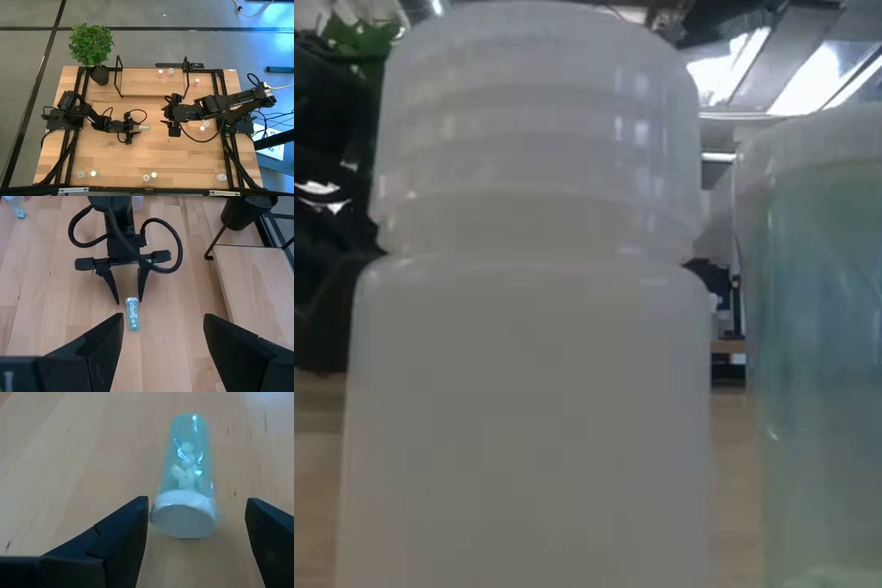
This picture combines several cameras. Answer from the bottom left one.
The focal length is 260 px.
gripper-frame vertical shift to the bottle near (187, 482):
up: 0.5 in
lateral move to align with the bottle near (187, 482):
left: 0.2 in
